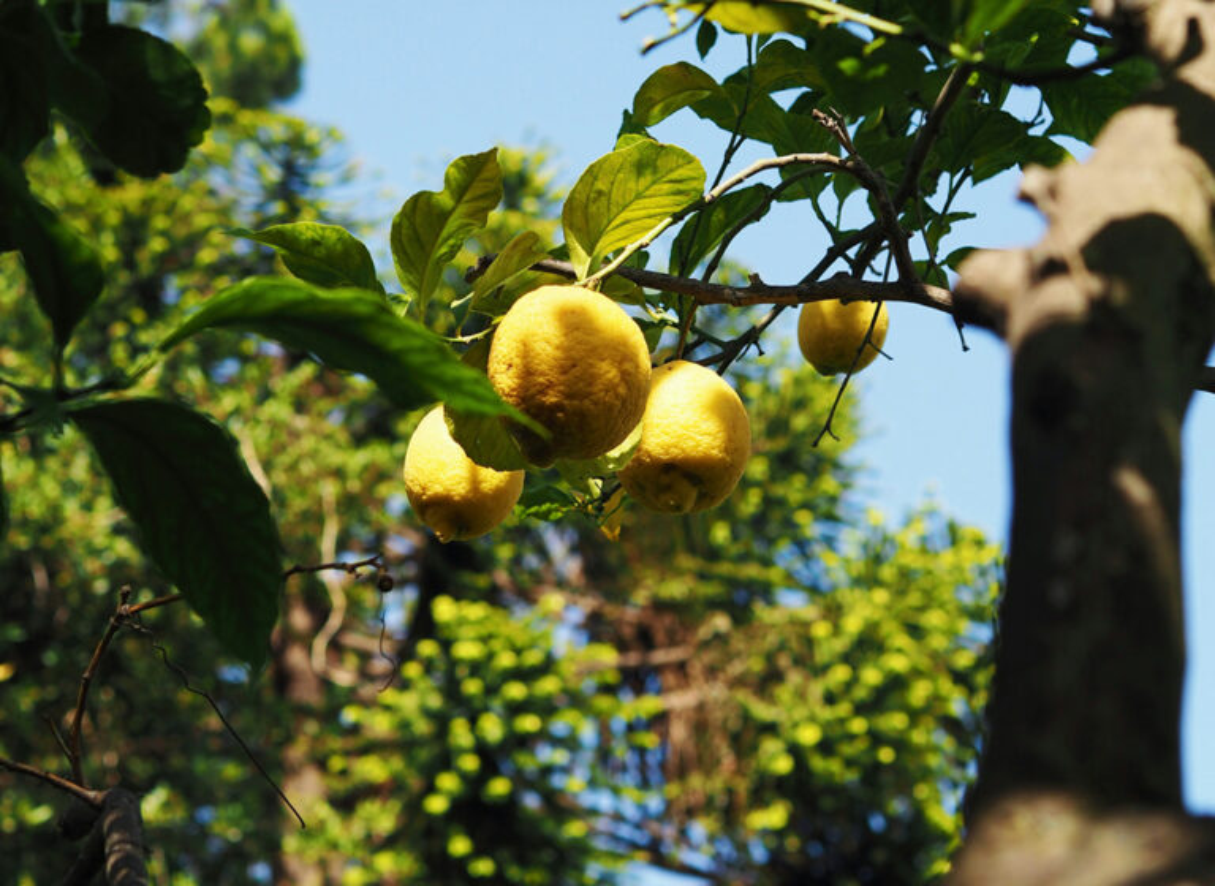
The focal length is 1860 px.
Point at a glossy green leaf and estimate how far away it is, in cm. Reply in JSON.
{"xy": [350, 340], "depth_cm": 65.9}
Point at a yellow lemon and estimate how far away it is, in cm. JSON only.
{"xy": [570, 372], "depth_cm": 81.6}
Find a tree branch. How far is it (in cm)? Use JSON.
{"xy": [777, 295], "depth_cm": 85.7}
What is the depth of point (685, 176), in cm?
86.7
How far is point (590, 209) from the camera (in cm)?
87.1
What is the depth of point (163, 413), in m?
0.69
